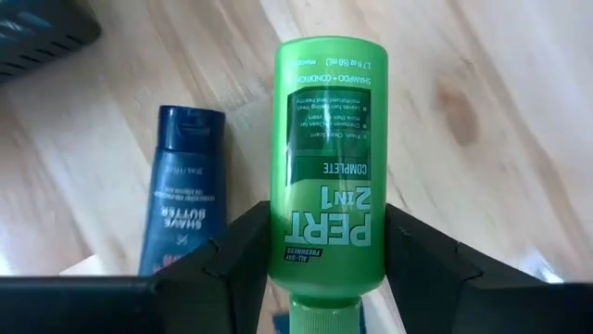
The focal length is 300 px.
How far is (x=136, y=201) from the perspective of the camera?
149 mm

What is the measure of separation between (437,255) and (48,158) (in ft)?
0.577

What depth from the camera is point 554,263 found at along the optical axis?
0.159m

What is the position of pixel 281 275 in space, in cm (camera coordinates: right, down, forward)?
(-0.5, 3.1, 8.9)

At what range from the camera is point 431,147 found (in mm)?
157

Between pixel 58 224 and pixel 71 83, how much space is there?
0.071 meters

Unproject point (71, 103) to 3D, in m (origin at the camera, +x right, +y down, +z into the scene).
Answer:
(-0.113, -0.033, 0.147)

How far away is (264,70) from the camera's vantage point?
6.01 inches

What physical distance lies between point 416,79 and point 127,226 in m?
0.166

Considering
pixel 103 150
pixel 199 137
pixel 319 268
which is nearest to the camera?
pixel 319 268

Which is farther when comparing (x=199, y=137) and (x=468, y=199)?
(x=468, y=199)

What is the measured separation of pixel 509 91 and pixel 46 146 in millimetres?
239

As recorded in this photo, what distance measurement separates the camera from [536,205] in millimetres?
159

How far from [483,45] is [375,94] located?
0.109 m

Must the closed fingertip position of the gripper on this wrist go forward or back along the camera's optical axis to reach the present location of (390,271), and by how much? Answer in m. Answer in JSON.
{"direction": "back", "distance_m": 0.017}

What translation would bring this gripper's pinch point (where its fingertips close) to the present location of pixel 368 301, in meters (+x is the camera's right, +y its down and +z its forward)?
(0.026, 0.049, 0.045)

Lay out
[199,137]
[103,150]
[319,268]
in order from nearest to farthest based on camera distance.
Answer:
[319,268] → [199,137] → [103,150]

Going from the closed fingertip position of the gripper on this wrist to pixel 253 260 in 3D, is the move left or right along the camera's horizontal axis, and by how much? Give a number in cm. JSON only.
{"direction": "left", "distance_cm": 2.2}

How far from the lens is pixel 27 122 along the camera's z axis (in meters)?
0.146

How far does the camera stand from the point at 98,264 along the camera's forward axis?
14.8 cm

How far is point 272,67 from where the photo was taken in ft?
0.501

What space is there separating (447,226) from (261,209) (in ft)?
0.358

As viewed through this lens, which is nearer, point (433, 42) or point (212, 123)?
point (212, 123)

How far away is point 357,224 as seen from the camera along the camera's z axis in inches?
3.44

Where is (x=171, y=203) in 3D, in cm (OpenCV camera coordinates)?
(-5.4, 1.4, 12.8)

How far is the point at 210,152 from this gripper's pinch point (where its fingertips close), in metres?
0.059
